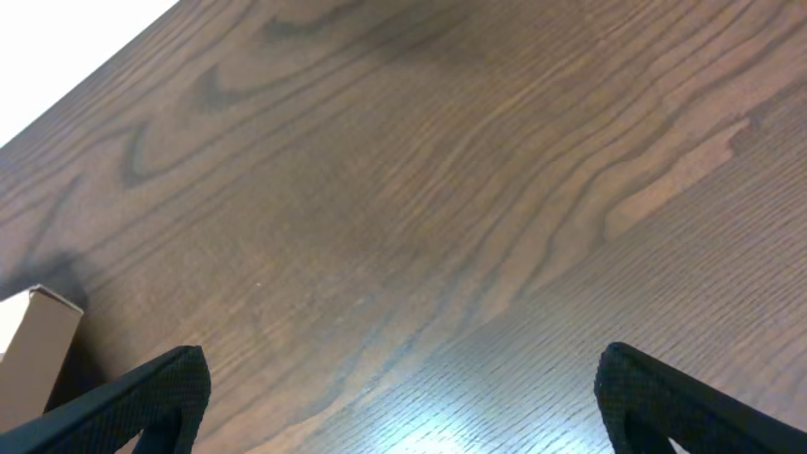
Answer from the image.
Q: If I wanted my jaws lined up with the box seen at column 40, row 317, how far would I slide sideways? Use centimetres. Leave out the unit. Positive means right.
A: -27
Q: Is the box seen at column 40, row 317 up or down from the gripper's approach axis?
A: down
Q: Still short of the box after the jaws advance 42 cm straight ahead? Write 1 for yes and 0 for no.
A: 0
